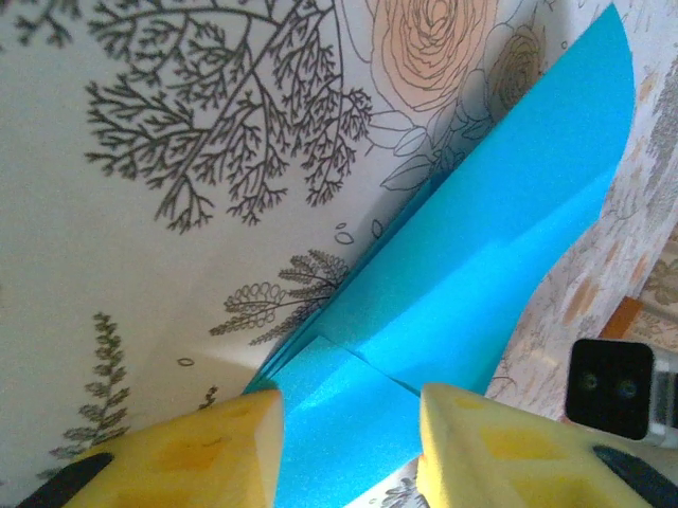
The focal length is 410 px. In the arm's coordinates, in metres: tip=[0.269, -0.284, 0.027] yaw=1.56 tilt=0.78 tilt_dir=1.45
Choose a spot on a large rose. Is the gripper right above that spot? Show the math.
Large rose: at (427, 41)
Spot straight below the gripper: (328, 388)
Gap right in the picture ≈ 0.033 m
Gap up in the picture ≈ 0.071 m
Picture right, in the arm's axes = (cos(yaw), sin(yaw)) = (cos(1.56), sin(1.56)) = (0.011, 1.000)
Picture up, in the arm's axes = (-sin(yaw), cos(yaw)) = (-1.000, 0.011)
Move = gap right × picture right + gap up × picture up = 0.033 × (0.011, 1.000) + 0.071 × (-1.000, 0.011) = (-0.071, 0.034) m
Goal = tip + move = (0.269, -0.284) + (-0.071, 0.034) = (0.198, -0.250) m
Length of the move = √((-0.071)² + 0.034²) = 0.079 m
Lined up (within 0.02 m)? 0.079 ≥ 0.02, so no
